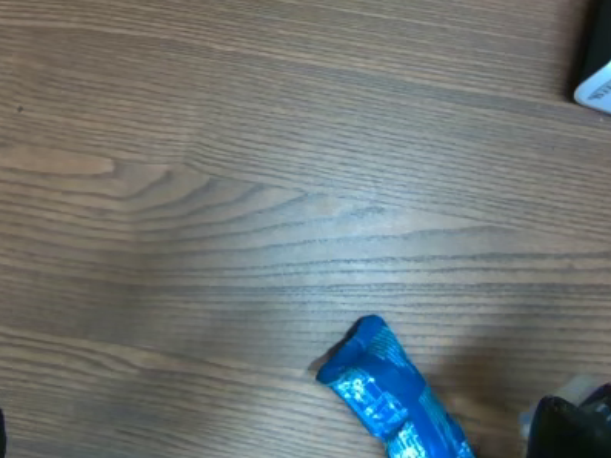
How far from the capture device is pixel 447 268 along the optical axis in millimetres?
357

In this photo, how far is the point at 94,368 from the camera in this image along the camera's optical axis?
319 mm

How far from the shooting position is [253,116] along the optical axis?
349mm

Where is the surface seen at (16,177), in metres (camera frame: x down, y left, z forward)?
(-0.035, 0.196, 0.323)

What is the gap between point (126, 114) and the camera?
338 millimetres

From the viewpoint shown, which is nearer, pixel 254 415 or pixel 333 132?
pixel 254 415

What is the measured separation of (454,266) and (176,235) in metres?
0.194

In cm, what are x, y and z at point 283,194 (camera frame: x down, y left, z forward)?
(-2.4, 1.6, 34.7)

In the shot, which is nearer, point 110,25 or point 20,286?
point 20,286

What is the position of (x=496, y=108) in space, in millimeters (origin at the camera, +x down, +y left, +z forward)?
(-86, -135, 373)

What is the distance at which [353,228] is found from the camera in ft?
1.152

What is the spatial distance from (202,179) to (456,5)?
223mm

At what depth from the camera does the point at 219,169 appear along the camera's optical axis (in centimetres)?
34.2

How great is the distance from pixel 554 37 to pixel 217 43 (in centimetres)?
24.5

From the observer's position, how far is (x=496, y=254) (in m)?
0.363

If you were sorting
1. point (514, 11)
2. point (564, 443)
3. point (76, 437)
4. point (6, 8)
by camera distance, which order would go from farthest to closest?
point (514, 11) > point (6, 8) > point (76, 437) > point (564, 443)

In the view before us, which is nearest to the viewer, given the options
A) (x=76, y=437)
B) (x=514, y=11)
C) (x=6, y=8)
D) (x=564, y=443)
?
(x=564, y=443)

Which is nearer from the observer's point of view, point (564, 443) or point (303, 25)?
point (564, 443)

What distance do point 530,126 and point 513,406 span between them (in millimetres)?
199

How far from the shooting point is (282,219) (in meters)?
0.345

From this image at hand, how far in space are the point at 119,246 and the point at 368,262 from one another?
171mm

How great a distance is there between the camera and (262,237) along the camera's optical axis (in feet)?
1.122

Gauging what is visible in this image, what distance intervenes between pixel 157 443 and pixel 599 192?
356 millimetres
